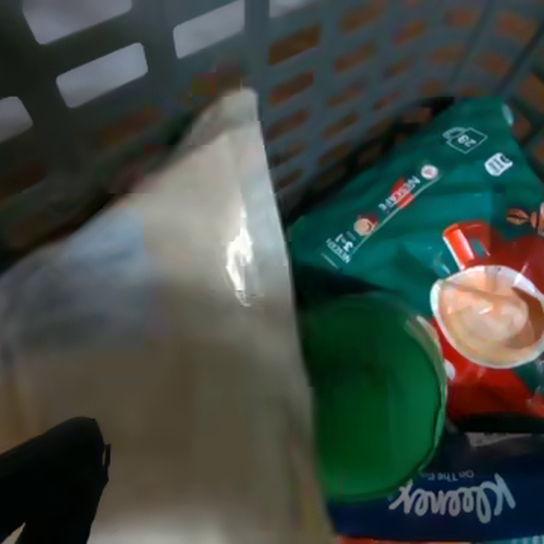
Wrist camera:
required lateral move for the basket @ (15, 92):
left
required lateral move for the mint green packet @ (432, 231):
right
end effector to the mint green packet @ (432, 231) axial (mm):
132
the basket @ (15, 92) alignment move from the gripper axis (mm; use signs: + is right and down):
-79, -59
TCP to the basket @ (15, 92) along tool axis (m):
0.06
